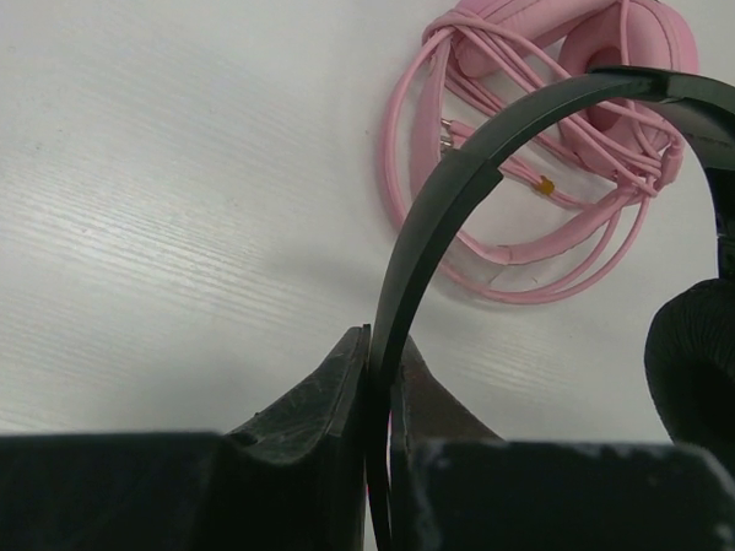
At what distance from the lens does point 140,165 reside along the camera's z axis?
28.8 centimetres

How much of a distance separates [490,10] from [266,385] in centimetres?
23.8

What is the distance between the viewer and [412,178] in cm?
32.6

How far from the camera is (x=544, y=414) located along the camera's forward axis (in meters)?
0.35

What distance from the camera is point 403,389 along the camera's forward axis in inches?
3.85

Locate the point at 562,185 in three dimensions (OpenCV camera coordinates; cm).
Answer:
(14.0, -6.4, 37.2)

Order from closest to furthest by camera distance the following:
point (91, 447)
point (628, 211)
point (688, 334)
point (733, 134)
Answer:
1. point (91, 447)
2. point (733, 134)
3. point (688, 334)
4. point (628, 211)

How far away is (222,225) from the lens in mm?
298

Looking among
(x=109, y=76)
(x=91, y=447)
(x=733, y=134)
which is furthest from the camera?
(x=109, y=76)

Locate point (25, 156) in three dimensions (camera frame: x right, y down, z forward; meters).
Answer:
(-0.167, -0.058, 0.271)

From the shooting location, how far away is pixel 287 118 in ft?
1.03

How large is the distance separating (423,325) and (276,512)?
28.7 centimetres

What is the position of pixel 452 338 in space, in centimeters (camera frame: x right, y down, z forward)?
(5.5, 4.0, 33.8)

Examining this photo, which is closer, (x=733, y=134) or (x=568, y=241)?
(x=733, y=134)

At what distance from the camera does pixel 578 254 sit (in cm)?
37.6

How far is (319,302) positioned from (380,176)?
0.09m

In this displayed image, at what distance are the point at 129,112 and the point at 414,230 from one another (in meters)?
0.24

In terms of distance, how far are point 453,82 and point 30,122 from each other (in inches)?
9.49

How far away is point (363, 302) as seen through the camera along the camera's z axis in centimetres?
32.0

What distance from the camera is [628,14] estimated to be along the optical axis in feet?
0.96

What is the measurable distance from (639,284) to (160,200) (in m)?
0.34

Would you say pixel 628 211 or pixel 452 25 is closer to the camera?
pixel 452 25
